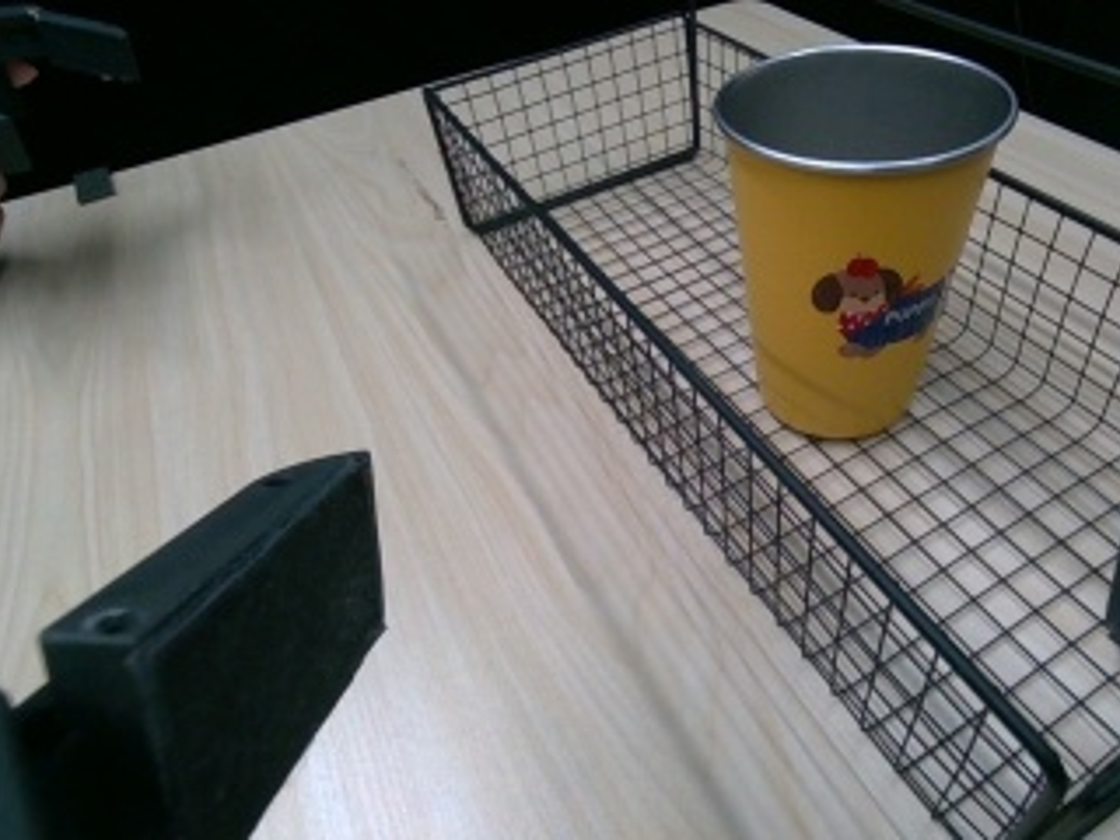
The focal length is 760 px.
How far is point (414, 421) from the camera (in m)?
0.31
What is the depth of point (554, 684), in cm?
22.5
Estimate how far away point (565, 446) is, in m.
0.29
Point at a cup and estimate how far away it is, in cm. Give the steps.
Location: (866, 127)
Opposite edges: (866, 47), (866, 435)
Apparent size = 435 - 47 = 388 px
Actual size: about 13.0 cm
Distance from the camera = focal length * actual size / apparent size = 760 * 13.0 / 388 = 25.5 cm
